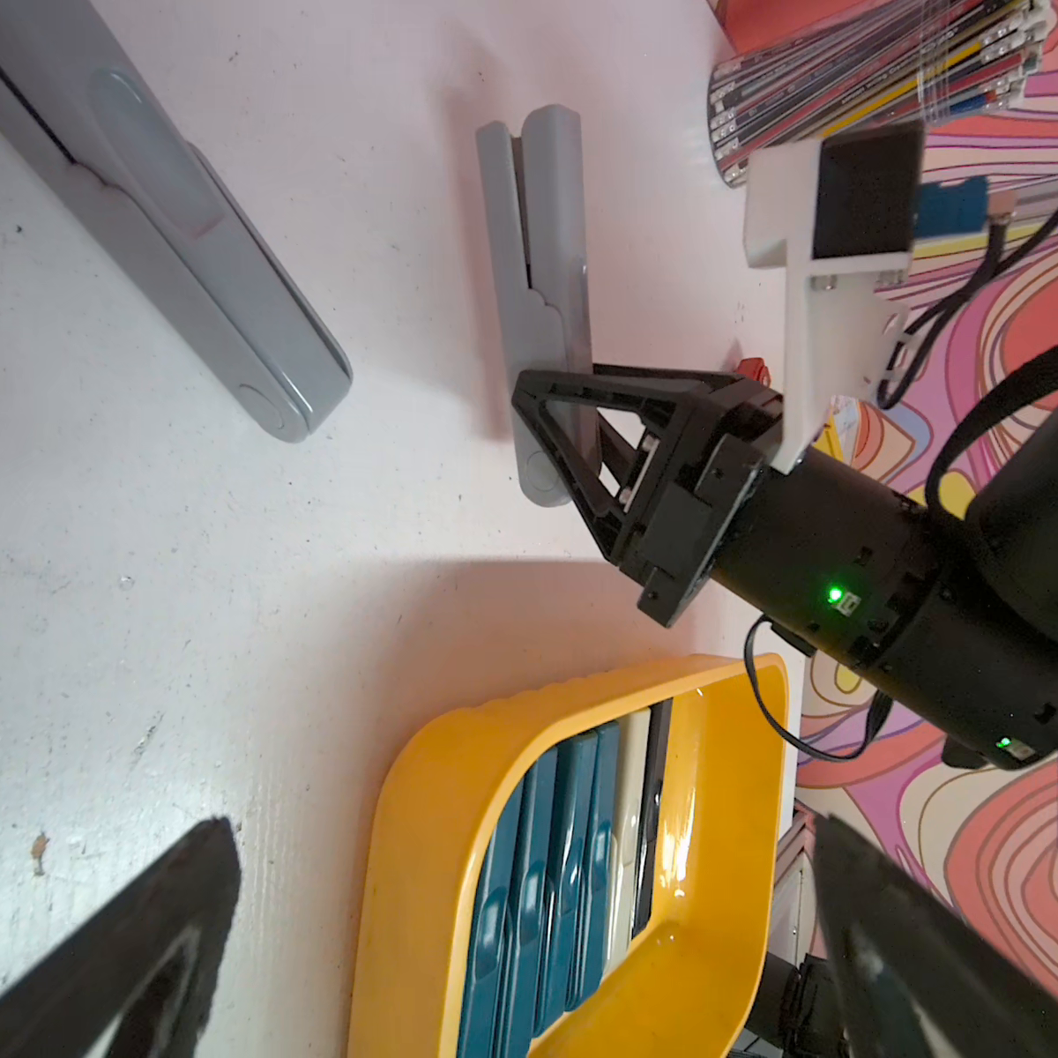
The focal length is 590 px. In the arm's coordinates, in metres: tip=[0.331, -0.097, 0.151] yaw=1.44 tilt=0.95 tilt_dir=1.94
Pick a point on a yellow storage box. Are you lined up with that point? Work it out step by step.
Yellow storage box: at (427, 826)
Spot straight below the gripper: (173, 675)
Error right in the picture ≈ 0.061 m
Error up in the picture ≈ -0.056 m
Picture right, in the arm's axes = (cos(yaw), sin(yaw)) = (cos(1.44), sin(1.44)) = (0.130, 0.991)
Picture up, in the arm's axes = (-sin(yaw), cos(yaw)) = (-0.991, 0.130)
Move = error right × picture right + error up × picture up = 0.061 × (0.130, 0.991) + (-0.056) × (-0.991, 0.130) = (0.063, 0.053) m
New position = tip + move = (0.331, -0.097) + (0.063, 0.053) = (0.394, -0.044) m
Distance to move = √(0.063² + 0.053²) = 0.082 m
Lined up (within 0.02 m)? 0.082 ≥ 0.02, so no
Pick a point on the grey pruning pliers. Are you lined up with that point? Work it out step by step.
Grey pruning pliers: at (532, 275)
Spot straight below the gripper: (173, 675)
Error right in the picture ≈ 0.129 m
Error up in the picture ≈ 0.134 m
Picture right, in the arm's axes = (cos(yaw), sin(yaw)) = (cos(1.44), sin(1.44)) = (0.130, 0.991)
Picture up, in the arm's axes = (-sin(yaw), cos(yaw)) = (-0.991, 0.130)
Move = error right × picture right + error up × picture up = 0.129 × (0.130, 0.991) + 0.134 × (-0.991, 0.130) = (-0.116, 0.145) m
New position = tip + move = (0.331, -0.097) + (-0.116, 0.145) = (0.215, 0.048) m
Distance to move = √((-0.116)² + 0.145²) = 0.186 m
Lined up (within 0.02 m)? 0.186 ≥ 0.02, so no
